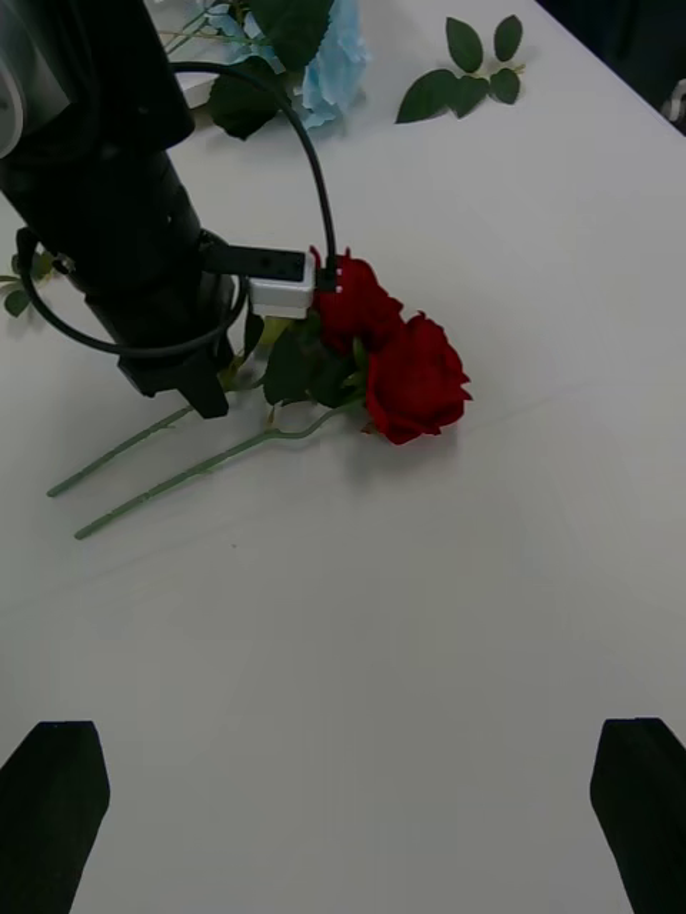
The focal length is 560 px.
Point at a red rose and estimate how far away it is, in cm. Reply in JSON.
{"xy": [418, 382], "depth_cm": 36.3}
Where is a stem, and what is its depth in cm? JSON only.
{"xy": [207, 464], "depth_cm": 42.9}
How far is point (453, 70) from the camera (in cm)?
59.4
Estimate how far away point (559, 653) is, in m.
0.332
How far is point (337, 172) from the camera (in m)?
0.555
